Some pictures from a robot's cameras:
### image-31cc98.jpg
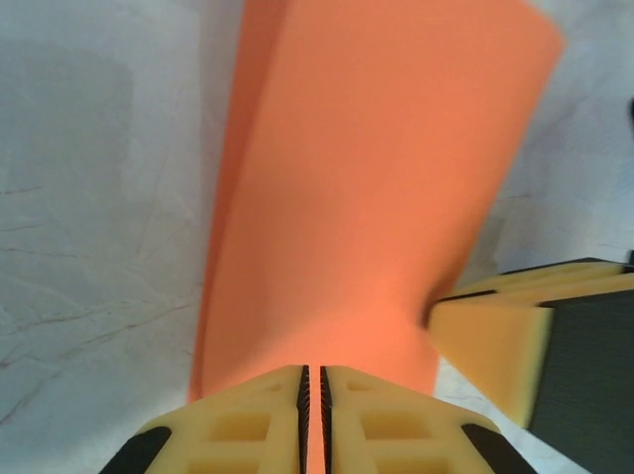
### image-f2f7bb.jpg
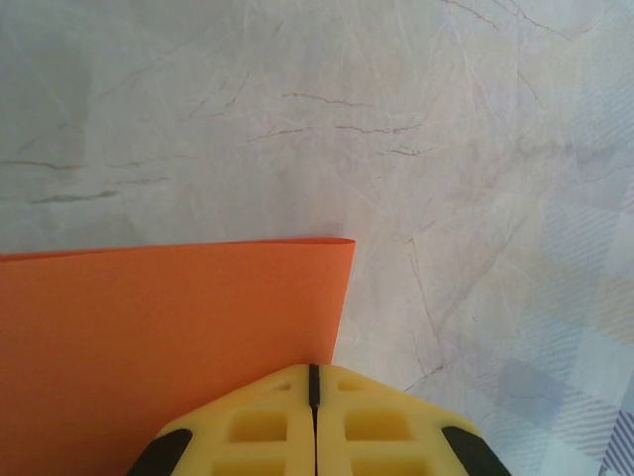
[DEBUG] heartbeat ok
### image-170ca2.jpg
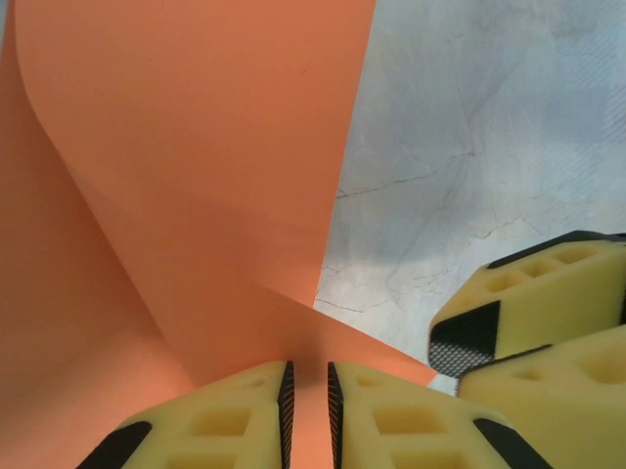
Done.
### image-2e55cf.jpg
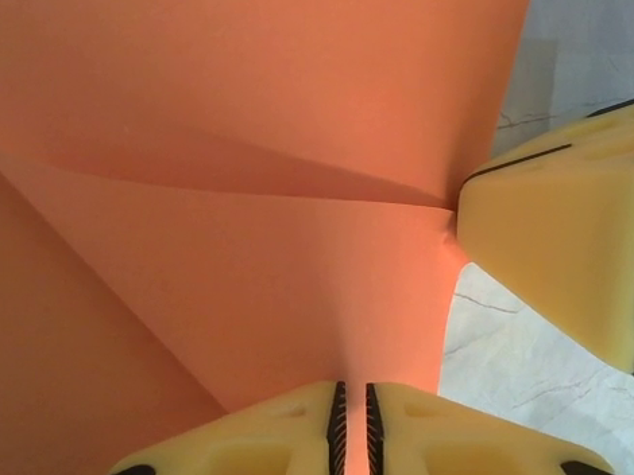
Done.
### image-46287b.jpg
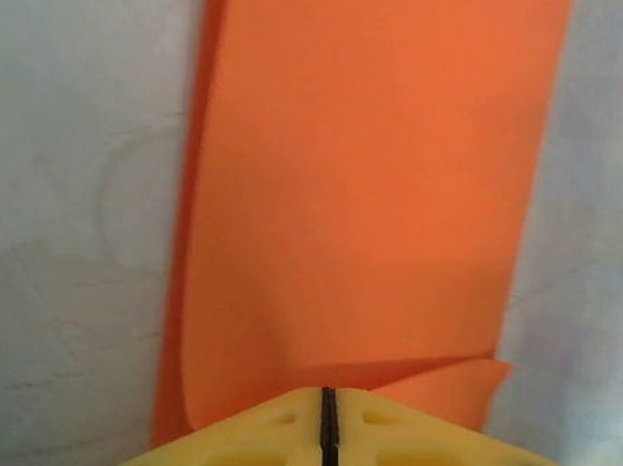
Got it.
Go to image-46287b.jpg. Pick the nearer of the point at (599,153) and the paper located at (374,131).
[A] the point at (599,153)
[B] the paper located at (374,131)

[B] the paper located at (374,131)

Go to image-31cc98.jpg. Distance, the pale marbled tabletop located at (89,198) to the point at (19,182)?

0.4 inches.

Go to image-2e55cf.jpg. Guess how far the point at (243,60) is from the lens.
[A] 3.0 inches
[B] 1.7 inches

[A] 3.0 inches

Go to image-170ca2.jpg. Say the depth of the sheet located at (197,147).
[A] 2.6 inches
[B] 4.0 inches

[B] 4.0 inches

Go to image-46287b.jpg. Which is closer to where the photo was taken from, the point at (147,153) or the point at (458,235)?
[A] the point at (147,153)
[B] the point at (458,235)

[A] the point at (147,153)

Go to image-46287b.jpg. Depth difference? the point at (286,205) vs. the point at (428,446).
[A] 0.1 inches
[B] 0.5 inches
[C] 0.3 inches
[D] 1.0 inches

[D] 1.0 inches

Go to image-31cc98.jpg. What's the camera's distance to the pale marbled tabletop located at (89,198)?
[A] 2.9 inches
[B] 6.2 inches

[A] 2.9 inches

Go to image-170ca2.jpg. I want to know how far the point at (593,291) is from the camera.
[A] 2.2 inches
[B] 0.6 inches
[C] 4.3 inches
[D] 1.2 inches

[C] 4.3 inches

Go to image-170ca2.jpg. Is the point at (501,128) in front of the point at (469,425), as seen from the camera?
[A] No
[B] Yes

[A] No

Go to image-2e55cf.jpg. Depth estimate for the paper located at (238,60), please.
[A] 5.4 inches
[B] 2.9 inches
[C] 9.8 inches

[B] 2.9 inches

